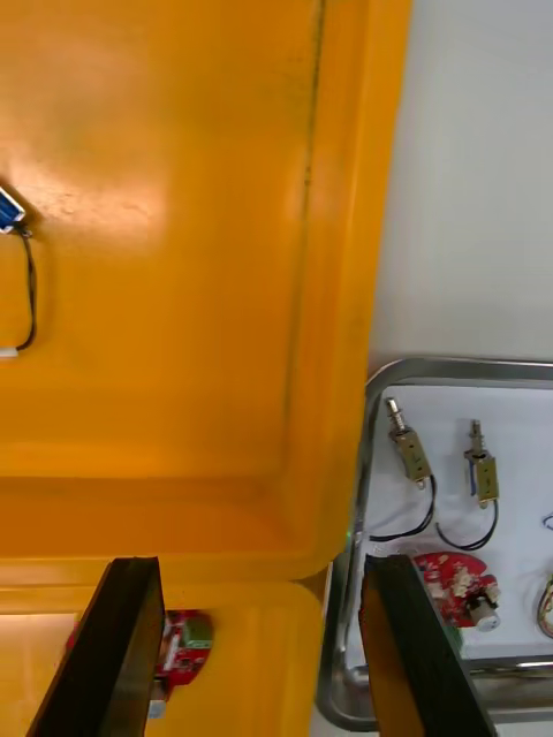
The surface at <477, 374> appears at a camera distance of 24.7 centimetres.
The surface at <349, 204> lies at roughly 18.2 centimetres from the camera.
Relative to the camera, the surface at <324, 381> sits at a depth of 20.3 centimetres.
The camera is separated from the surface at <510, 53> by 24.1 centimetres.
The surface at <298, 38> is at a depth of 22.5 centimetres.
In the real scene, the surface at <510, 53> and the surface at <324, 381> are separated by 20.7 centimetres, point to point.
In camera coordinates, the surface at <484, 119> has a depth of 24.7 centimetres.
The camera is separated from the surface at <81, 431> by 25.6 centimetres.
